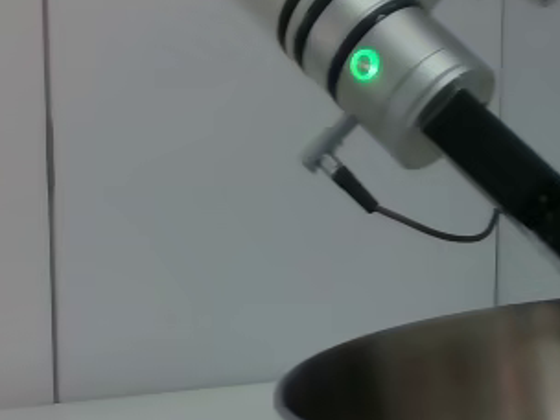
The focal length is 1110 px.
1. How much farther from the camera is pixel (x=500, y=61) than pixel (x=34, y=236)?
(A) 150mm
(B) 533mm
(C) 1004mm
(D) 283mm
A
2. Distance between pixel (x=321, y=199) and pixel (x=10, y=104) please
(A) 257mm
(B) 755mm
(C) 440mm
A
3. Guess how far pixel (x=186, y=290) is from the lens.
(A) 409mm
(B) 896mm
B
